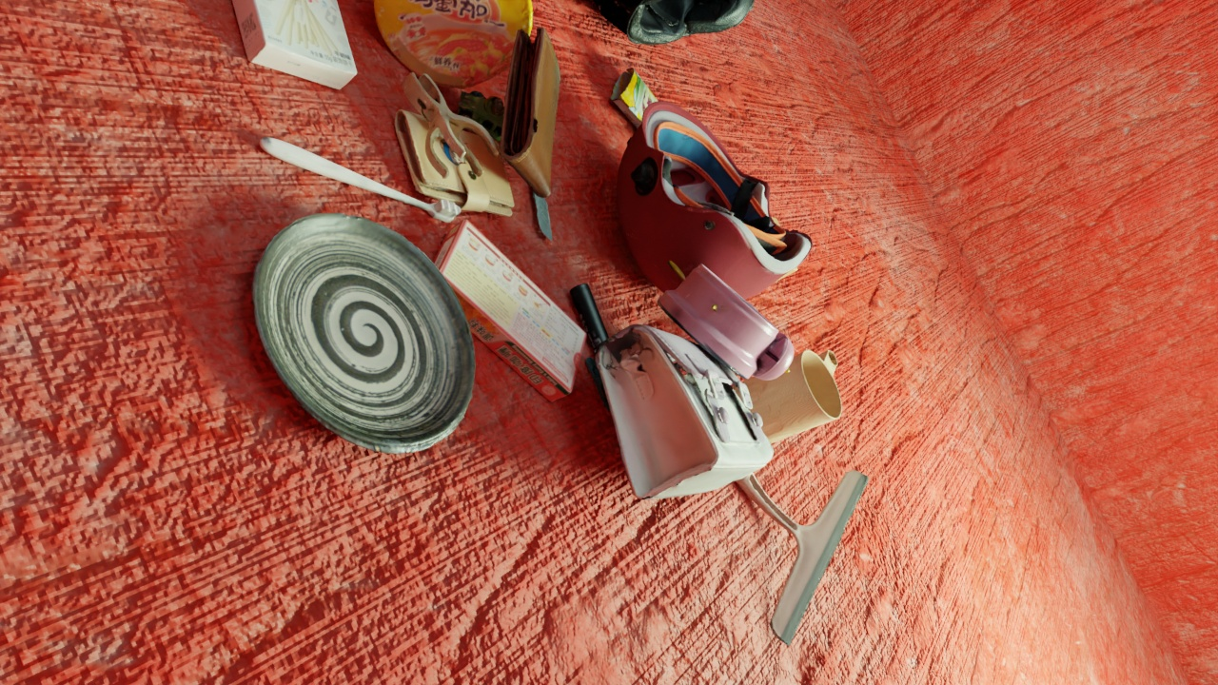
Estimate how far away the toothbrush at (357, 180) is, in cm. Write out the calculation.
Opposite edges: (259, 143), (457, 215)
Real size parallel to the image plane ≈ 16.5 cm
Size in the image = √((457 - 259)² + (215 - 143)²) = 211 px
Focal length ≈ 870 px
Depth = focal length · real size / size in the image = 870 · 16.5 / 211 = 68.0 cm
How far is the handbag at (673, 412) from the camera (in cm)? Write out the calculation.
Opposite edges: (645, 325), (704, 493)
Real size parallel to the image plane ≈ 16.3 cm
Size in the image = √((704 - 645)² + (493 - 325)²) = 178 px
Depth = focal length · real size / size in the image = 870 · 16.3 / 178 = 79.7 cm
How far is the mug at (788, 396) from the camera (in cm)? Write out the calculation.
Opposite edges: (751, 399), (836, 366)
Real size parallel to the image plane ≈ 10.7 cm
Size in the image = √((836 - 751)² + (399 - 366)²) = 91 px
Depth = focal length · real size / size in the image = 870 · 10.7 / 91 = 102.3 cm
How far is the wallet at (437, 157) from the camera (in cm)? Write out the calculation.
Opposite edges: (397, 112), (511, 214)
Real size parallel to the image plane ≈ 13.7 cm
Size in the image = √((511 - 397)² + (214 - 112)²) = 153 px
Depth = focal length · real size / size in the image = 870 · 13.7 / 153 = 77.9 cm
